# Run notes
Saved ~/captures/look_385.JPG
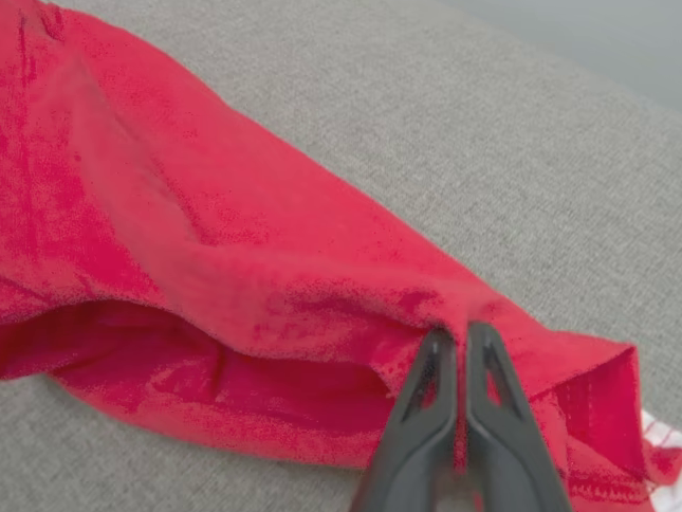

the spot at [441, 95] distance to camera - 0.257 m.
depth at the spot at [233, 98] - 0.267 m.
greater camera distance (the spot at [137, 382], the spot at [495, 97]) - The spot at [495, 97].
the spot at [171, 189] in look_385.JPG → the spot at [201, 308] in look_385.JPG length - 0.044 m.
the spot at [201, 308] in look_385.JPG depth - 0.121 m.
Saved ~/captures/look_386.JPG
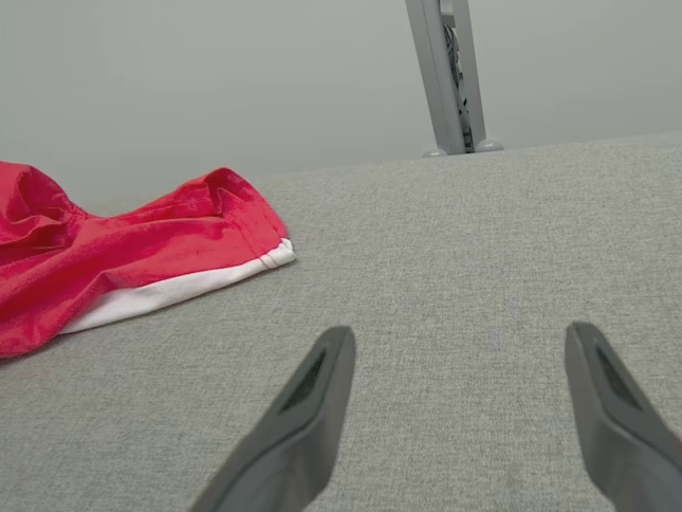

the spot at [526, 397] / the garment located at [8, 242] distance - 0.312 m.
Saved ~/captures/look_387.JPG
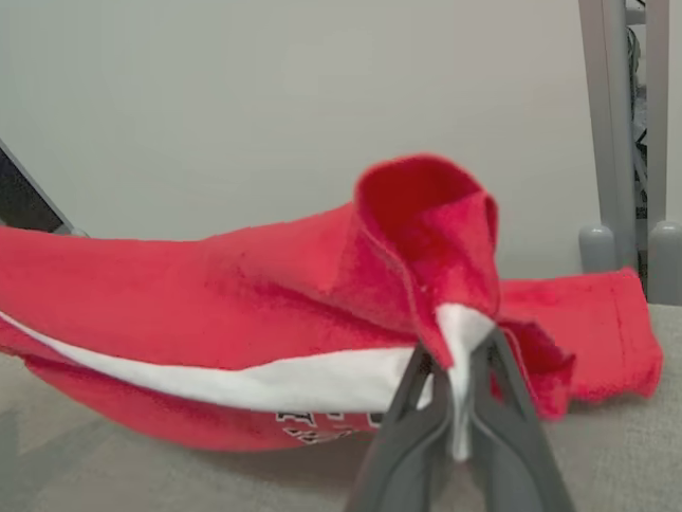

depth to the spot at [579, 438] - 0.205 m.
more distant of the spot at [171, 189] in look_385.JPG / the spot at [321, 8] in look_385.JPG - The spot at [321, 8] in look_385.JPG.
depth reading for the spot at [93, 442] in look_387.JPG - 0.337 m.
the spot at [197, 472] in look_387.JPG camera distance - 0.280 m.
